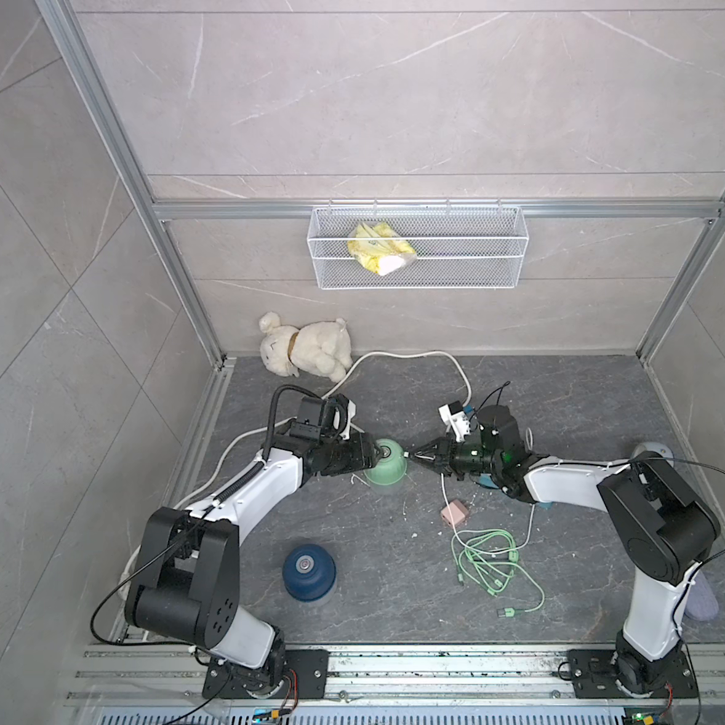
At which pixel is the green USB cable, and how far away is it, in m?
(488, 556), 0.880 m
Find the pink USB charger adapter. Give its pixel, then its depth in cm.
(455, 512), 91.5 cm
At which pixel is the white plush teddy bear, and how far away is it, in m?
(318, 348), 1.110 m
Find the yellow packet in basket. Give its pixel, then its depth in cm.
(376, 245), 87.0 cm
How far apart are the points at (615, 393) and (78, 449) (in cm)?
116.4
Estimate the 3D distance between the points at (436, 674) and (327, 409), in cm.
48.7
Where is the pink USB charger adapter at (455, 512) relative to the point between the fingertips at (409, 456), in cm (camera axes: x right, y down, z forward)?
9.4, 11.9, 2.5
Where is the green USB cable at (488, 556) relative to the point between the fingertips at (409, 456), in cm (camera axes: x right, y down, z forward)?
15.6, 19.5, -1.0
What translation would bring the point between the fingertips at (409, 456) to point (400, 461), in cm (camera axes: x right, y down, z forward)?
-1.8, 1.2, 0.4
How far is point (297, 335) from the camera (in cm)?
114.1
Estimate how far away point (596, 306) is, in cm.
116.2
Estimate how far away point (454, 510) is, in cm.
91.5
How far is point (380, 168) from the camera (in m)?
0.885
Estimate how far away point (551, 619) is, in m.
0.808
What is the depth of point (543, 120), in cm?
82.0
